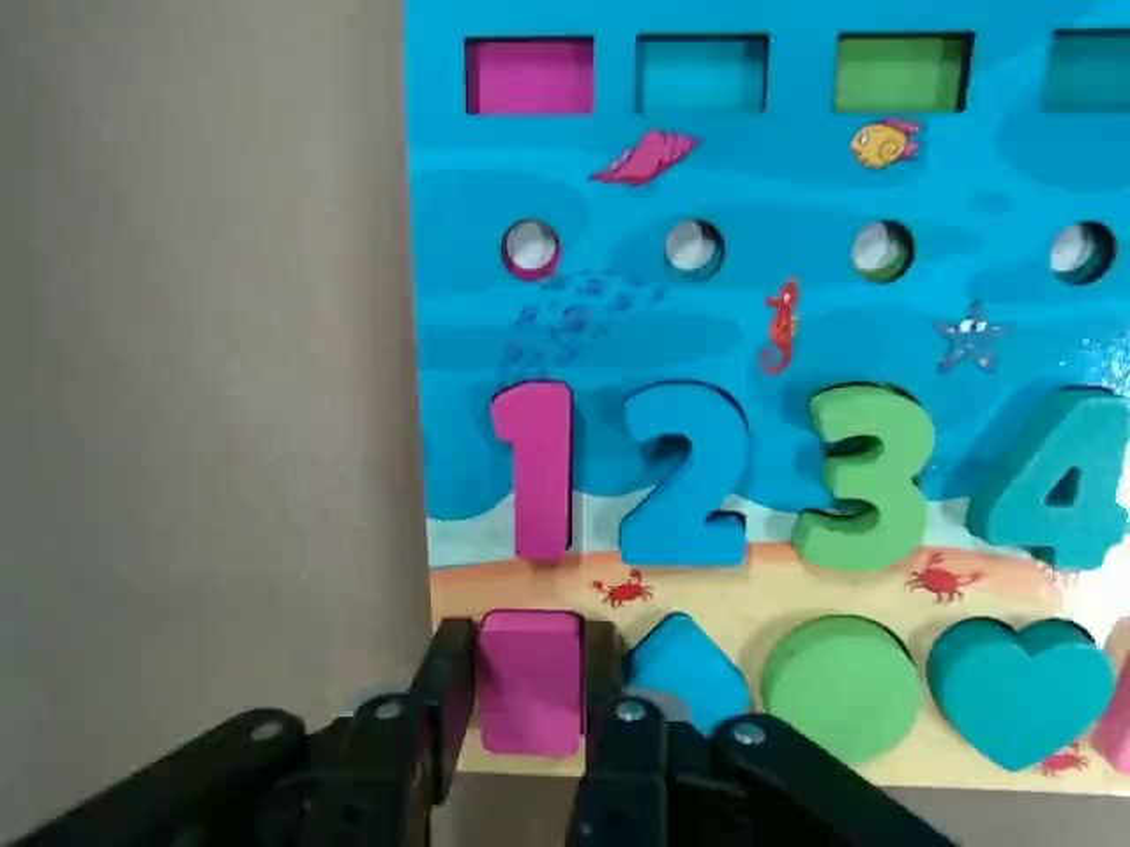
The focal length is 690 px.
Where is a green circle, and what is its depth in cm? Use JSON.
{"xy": [841, 678], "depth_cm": 15.1}
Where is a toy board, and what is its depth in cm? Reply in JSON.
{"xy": [774, 277], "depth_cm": 13.7}
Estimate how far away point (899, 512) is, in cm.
14.1
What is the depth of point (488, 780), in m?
0.176
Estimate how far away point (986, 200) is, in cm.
13.2
